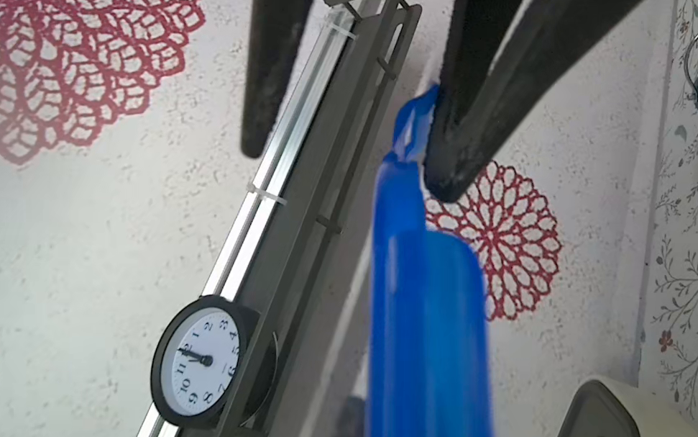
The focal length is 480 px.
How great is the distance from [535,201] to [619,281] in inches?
4.94

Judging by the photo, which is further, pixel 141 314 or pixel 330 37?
pixel 330 37

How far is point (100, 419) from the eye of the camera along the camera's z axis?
456 millimetres

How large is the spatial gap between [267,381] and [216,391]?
3.4cm

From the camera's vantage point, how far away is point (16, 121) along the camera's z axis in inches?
19.82

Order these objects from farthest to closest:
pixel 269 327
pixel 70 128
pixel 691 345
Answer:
pixel 70 128 → pixel 691 345 → pixel 269 327

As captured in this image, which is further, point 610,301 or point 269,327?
point 610,301

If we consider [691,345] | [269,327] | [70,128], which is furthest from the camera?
[70,128]

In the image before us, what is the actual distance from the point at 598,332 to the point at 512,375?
11.0 centimetres

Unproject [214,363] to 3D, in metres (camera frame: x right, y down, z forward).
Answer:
(-0.094, 0.095, 0.383)

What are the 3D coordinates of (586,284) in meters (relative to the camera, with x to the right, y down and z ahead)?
(0.266, 0.068, 0.524)

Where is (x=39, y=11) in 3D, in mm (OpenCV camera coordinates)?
(-322, -207, 525)

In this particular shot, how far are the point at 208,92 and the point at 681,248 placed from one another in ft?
1.703

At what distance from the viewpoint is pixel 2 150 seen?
19.59 inches

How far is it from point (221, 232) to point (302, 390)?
0.159 metres

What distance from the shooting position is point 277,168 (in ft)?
1.621

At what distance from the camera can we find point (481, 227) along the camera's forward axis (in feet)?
1.726

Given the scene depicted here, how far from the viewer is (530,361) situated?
1.645 ft

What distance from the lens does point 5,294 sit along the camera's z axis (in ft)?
1.552

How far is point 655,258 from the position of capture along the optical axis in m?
0.504

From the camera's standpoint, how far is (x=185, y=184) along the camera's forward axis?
0.505 m
